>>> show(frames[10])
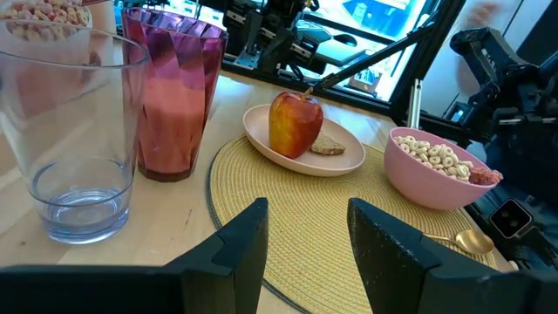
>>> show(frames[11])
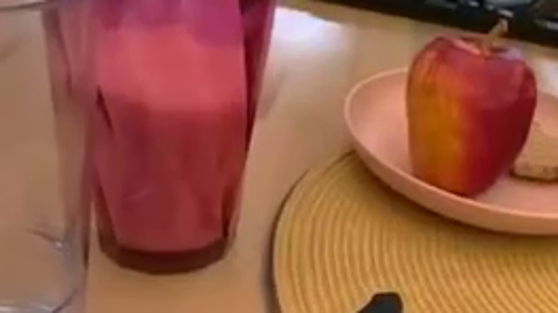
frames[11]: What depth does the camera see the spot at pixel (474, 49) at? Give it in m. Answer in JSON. {"result_m": 0.369}
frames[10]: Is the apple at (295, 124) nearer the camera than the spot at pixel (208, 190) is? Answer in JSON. {"result": false}
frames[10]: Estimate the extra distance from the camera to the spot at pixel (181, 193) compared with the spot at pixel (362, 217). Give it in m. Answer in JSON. {"result_m": 0.215}
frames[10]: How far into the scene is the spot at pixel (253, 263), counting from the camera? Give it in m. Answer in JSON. {"result_m": 0.076}
